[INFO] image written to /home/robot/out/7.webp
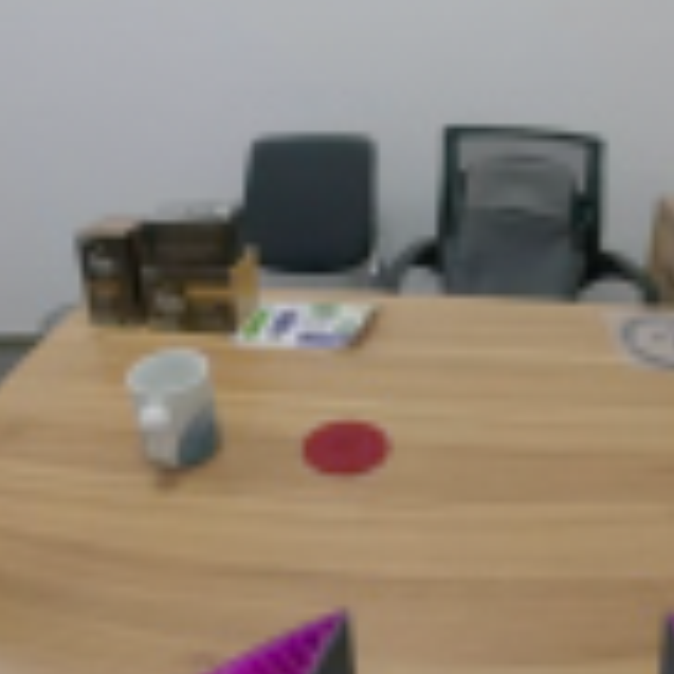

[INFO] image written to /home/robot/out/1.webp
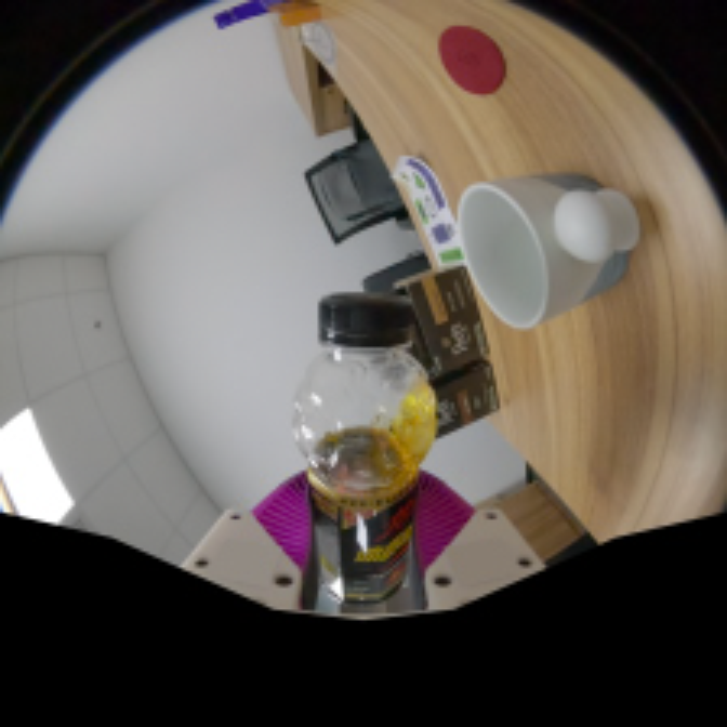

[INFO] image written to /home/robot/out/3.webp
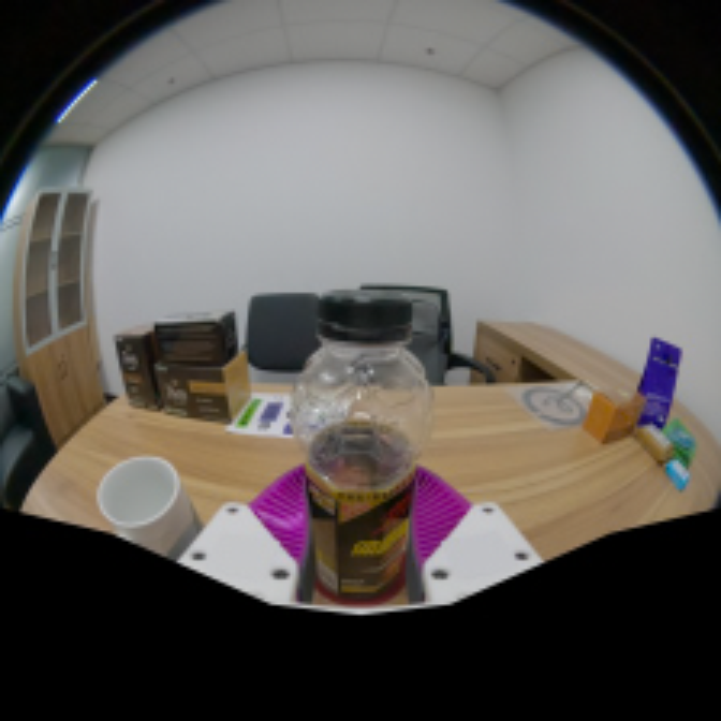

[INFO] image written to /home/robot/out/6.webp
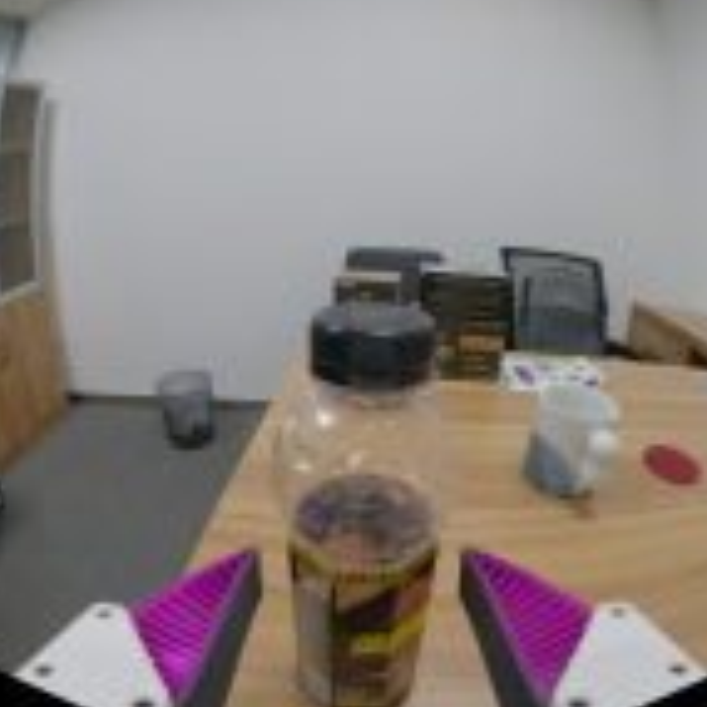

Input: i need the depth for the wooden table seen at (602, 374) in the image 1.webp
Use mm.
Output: Approximately 177 mm.
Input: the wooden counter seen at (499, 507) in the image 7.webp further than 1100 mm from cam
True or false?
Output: false
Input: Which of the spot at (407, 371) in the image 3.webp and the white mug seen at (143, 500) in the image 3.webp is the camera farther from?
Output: Looks like the white mug seen at (143, 500) in the image 3.webp.
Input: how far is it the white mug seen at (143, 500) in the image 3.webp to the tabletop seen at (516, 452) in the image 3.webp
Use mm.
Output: About 476 mm.
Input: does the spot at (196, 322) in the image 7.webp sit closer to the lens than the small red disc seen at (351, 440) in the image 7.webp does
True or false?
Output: false
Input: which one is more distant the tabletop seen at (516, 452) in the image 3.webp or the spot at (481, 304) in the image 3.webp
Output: The spot at (481, 304) in the image 3.webp.
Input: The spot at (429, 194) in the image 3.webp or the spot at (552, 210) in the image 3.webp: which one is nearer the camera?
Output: The spot at (552, 210) in the image 3.webp, by the look of it.
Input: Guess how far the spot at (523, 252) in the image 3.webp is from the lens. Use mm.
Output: 1518 mm.
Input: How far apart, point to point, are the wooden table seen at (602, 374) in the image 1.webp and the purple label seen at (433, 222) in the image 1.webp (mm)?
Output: The distance is about 352 mm.
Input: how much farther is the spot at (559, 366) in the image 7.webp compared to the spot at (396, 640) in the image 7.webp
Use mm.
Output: The spot at (559, 366) in the image 7.webp is 342 mm farther back.
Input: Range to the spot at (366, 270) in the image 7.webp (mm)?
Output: It's about 2109 mm away.
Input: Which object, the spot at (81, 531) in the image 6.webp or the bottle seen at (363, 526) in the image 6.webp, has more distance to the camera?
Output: The spot at (81, 531) in the image 6.webp is further away.
